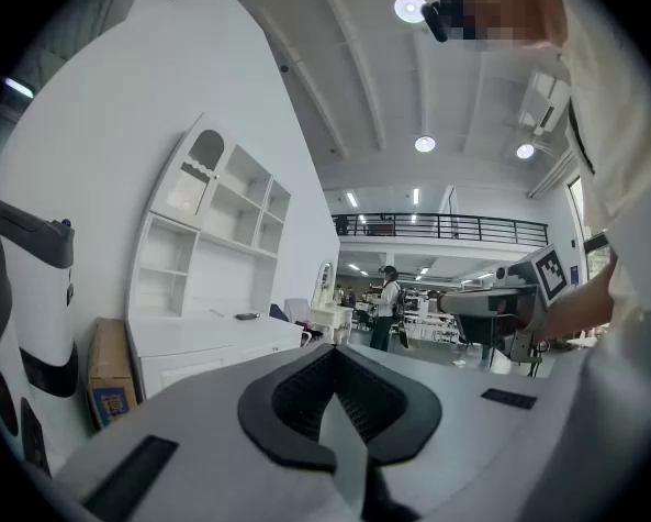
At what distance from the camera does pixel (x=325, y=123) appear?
437.3 cm
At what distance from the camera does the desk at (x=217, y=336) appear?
70.7 cm
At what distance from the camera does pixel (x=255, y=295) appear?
147.0 cm
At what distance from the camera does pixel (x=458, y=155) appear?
411.8 cm
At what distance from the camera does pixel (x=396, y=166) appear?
497.9 cm
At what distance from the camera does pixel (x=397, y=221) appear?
494.8 cm
